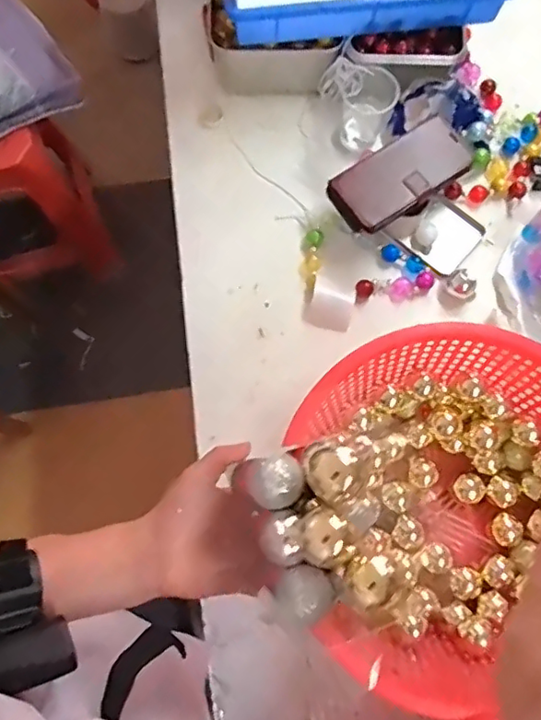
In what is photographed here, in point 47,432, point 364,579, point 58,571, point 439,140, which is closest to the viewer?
point 364,579

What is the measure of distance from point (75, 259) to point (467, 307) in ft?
3.580

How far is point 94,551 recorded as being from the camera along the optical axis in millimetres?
434

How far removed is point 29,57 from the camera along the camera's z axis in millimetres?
1091

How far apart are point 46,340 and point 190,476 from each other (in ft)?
3.797

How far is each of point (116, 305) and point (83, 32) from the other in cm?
85.4

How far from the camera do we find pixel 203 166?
801 millimetres

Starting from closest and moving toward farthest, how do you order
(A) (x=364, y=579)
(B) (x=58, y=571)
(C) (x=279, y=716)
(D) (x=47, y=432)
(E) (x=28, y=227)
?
1. (A) (x=364, y=579)
2. (B) (x=58, y=571)
3. (C) (x=279, y=716)
4. (D) (x=47, y=432)
5. (E) (x=28, y=227)

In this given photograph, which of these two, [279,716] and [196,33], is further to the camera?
[196,33]

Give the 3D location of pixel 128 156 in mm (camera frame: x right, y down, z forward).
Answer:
(-522, -748, 2115)

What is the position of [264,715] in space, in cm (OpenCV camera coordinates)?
(-0.7, 38.6, 62.6)

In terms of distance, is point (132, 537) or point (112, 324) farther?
point (112, 324)

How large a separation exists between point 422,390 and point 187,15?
649 millimetres

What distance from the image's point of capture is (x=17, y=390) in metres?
1.460

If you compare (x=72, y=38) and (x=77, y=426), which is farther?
(x=72, y=38)

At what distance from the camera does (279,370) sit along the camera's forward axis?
774 mm

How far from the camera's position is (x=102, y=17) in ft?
5.494

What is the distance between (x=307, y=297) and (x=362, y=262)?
9.0cm

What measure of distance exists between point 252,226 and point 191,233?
0.083m

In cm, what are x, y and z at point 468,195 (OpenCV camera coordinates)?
(27.2, -22.6, 78.7)

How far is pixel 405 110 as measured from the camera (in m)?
0.796

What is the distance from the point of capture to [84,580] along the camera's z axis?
0.421m

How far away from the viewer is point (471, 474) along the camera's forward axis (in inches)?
26.36
